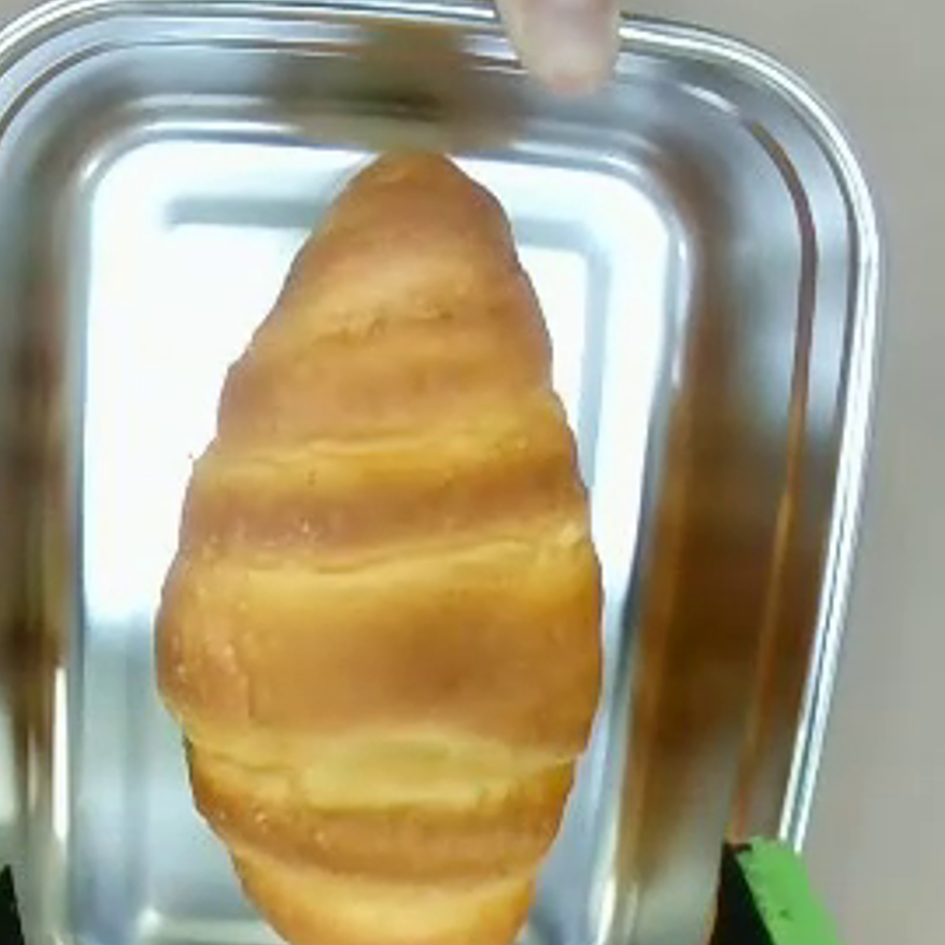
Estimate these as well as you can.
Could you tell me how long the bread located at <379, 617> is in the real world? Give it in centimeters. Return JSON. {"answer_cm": 11.4}
